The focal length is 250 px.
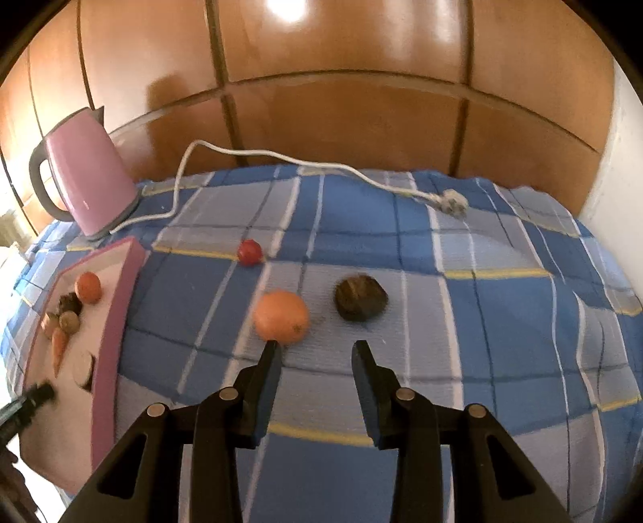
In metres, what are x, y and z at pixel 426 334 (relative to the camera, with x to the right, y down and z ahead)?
(0.089, 0.043, 0.182)

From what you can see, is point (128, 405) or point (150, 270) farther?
point (150, 270)

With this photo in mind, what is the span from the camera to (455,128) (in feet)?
0.96

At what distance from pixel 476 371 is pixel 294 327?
0.15m

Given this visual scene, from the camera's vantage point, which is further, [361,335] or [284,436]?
[361,335]

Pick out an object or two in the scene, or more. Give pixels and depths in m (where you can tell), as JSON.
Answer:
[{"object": "dark brown round fruit", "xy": [360, 297], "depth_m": 0.187}, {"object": "blue checked tablecloth", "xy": [461, 322], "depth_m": 0.185}, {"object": "small red fruit", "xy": [249, 252], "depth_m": 0.235}, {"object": "white cord", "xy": [323, 165]}, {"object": "pink electric kettle", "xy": [91, 177]}]

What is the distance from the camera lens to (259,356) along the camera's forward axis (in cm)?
18.1

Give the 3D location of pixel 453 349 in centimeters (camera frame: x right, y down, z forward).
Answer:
(11.0, 5.5, 17.0)

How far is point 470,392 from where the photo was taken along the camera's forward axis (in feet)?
0.48

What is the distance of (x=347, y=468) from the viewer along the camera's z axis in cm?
12.3

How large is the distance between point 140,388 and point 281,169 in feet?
1.12

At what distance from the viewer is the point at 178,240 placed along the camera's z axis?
27.7cm

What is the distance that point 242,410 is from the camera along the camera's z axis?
0.07 metres

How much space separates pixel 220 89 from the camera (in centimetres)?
29.8

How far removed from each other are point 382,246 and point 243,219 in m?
0.17

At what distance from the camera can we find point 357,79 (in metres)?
0.27

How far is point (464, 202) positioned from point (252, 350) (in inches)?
11.59

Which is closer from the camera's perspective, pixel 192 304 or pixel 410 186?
pixel 192 304
